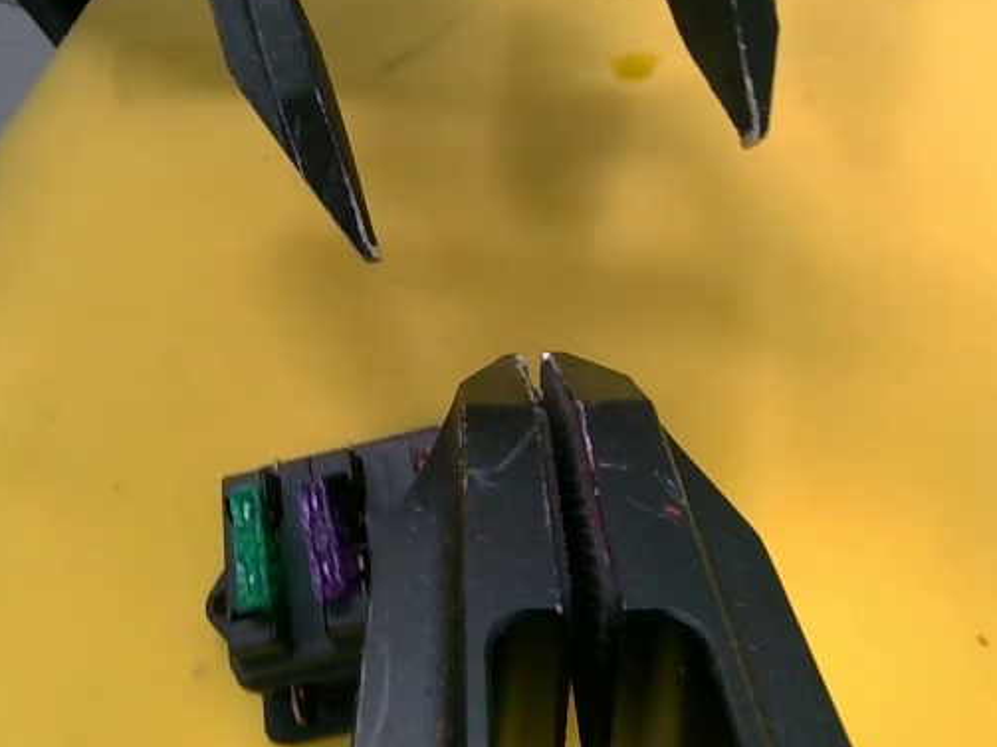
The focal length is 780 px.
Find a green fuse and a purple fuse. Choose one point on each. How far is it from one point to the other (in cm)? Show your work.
Green fuse: at (254, 539), depth ≈ 13.4 cm
Purple fuse: at (333, 557), depth ≈ 13.1 cm
Gap across the image ≈ 1.5 cm
Depth gap = 13.4 - 13.1 = 0.3 cm
Total distance = √(gap across the image² + depth gap²) = √(1.5² + 0.3²) = 1.5 cm
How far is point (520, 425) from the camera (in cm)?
7.6
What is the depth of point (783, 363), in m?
0.161
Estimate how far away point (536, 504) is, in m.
0.067
